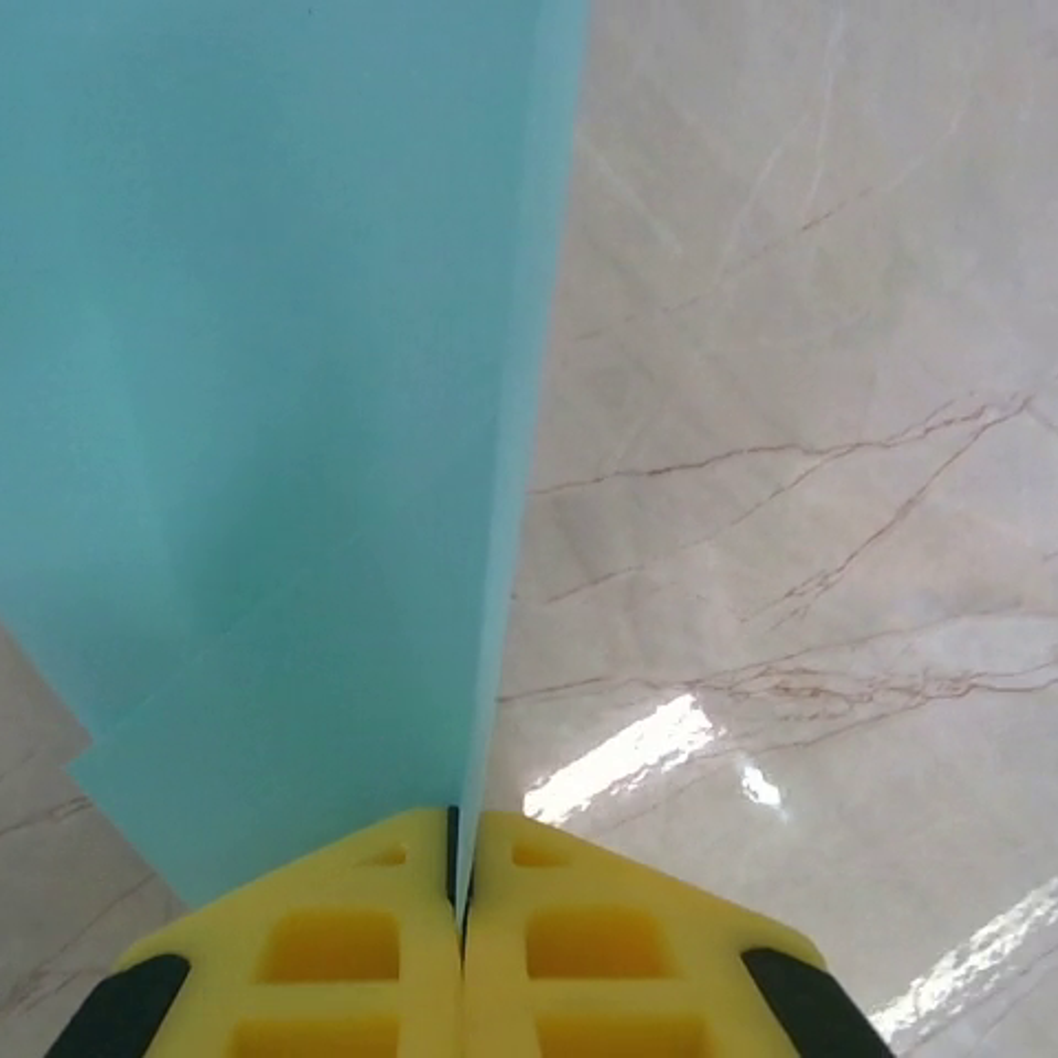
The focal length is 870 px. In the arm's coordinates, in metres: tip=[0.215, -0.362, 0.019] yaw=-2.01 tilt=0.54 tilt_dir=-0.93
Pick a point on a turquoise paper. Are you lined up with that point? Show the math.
Turquoise paper: pixel (170, 285)
Where the gripper would land: (455, 851)
Error right in the image: about -0.029 m
Error up in the image: about 0.060 m
Image right, in the arm's axes = (cos(yaw), sin(yaw)) = (cos(-2.01), sin(-2.01)) = (-0.425, -0.905)
Image up, in the arm's axes = (-sin(yaw), cos(yaw)) = (0.905, -0.425)
Move = error right * image right + error up * image up = -0.029 * (-0.425, -0.905) + 0.060 * (0.905, -0.425) = (0.067, 0.001) m
New position = tip + move = (0.215, -0.362) + (0.067, 0.001) = (0.282, -0.361) m
Distance to move = sqrt(0.067^2 + 0.001^2) = 0.067 m
Lined up (within 0.02 m)? 0.067 >= 0.02, so no
